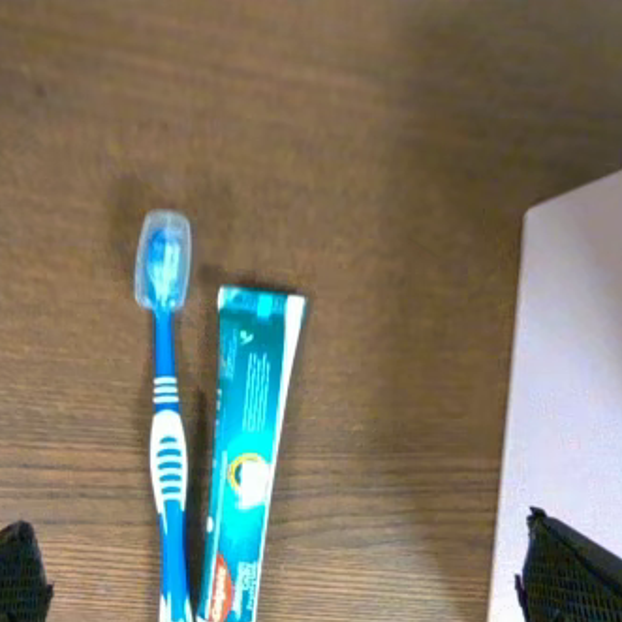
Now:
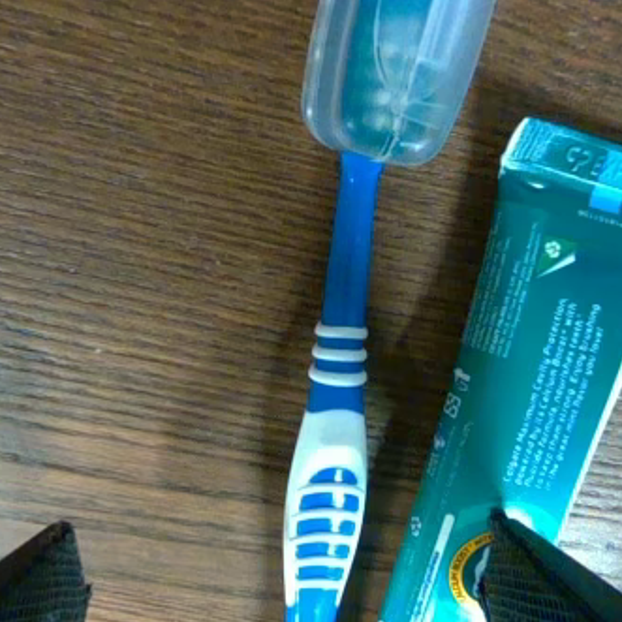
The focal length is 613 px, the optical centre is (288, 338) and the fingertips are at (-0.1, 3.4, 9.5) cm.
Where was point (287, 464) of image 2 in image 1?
[146, 439]
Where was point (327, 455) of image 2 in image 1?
[165, 431]
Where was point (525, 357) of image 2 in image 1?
[237, 377]
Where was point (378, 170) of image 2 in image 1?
[168, 314]
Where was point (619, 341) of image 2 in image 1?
[277, 368]
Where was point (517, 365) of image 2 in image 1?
[235, 381]
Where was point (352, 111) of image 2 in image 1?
[146, 293]
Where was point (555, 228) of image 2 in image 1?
[243, 327]
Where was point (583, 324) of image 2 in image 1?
[260, 362]
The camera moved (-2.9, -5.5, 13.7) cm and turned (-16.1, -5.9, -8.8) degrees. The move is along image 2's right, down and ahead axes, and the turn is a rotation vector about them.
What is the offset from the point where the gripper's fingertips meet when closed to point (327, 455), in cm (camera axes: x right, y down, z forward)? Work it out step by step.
Match in image 1: (165, 431)
Lens distortion: small
With the camera's turn undone = (165, 431) rotated by (16.1, 5.9, 8.8) degrees = (230, 243)
Shift in y = 243 - 455 = -212 px
Pixels from centre = 243 - 338 = -95 px
Depth = (focal length * move down - pixels from centre * move ahead) / shift = (613 * (-5.5) - (-95) * 13.7) / (-212) = (-3371.5 - (-1301.5)) / (-212) = -2070 / (-212) = 9.8 cm
Right of the camera = (x - centre x) * depth / focal length = (327 - 288) * 9.8 / 613 = 0.6 cm
Down from the camera = (y - centre y) * depth / focal length = (455 - 338) * 9.8 / 613 = 1.9 cm
Offset = (right, down, depth) - fingertips = (0.6, 1.9, 9.8) - (-0.1, 3.4, 9.5) = (0.7, -1.5, 0.3) cm
Between the fingers? maybe
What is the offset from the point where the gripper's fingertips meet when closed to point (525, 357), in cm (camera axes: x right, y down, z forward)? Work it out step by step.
Match in image 1: (237, 377)
Lens distortion: small
With the camera's turn undone = (237, 377) rotated by (16.1, 5.9, 8.8) degrees = (308, 200)
Shift in x = 308 - 525 = -217 px
Pixels from centre = 308 - 288 = 20 px
Depth = (focal length * move right - pixels from centre * move ahead) / shift = (613 * (-2.9) - 20 * 13.7) / (-217) = (-1777.7 - 274) / (-217) = -2051.7 / (-217) = 9.5 cm
Right of the camera = (x - centre x) * depth / focal length = (525 - 288) * 9.5 / 613 = 3.7 cm
Down from the camera = (y - centre y) * depth / focal length = (357 - 338) * 9.5 / 613 = 0.3 cm
Offset = (right, down, depth) - fingertips = (3.7, 0.3, 9.5) - (-0.1, 3.4, 9.5) = (3.8, -3.1, 0.0) cm
Between the fingers? no
